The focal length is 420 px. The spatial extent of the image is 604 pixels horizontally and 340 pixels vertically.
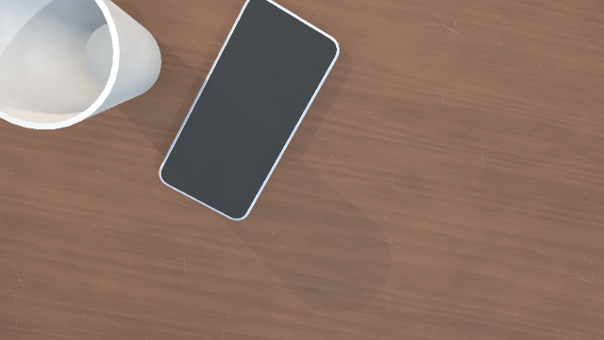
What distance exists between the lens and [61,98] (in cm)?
25.1

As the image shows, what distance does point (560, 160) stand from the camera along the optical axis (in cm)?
32.6

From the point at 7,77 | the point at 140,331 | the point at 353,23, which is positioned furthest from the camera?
the point at 140,331

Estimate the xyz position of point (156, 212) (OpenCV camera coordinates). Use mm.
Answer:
(-112, 32, 325)

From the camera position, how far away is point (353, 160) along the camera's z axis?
12.65 inches

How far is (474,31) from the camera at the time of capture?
305mm

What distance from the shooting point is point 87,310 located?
1.116ft

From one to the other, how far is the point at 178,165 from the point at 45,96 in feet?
0.32

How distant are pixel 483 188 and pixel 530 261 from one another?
75 millimetres

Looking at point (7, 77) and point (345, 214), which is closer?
point (7, 77)

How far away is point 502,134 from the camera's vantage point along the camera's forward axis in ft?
1.05

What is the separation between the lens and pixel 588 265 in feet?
1.13

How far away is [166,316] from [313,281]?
0.12 m

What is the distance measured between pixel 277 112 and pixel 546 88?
0.20m

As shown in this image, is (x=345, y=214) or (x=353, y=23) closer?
(x=353, y=23)

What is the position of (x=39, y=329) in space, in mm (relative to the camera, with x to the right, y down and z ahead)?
(-213, 129, 342)

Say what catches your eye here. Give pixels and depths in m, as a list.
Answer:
- cup (71,60): 0.282 m
- phone (248,108): 0.303 m

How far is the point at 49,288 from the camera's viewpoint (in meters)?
0.34
